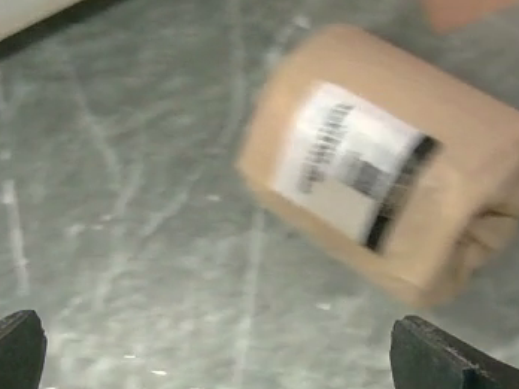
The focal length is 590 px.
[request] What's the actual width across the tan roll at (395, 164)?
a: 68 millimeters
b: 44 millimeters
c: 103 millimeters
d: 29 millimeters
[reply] c
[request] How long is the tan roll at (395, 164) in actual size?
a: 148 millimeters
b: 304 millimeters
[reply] a
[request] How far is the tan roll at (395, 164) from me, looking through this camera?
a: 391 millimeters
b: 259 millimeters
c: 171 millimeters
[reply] b
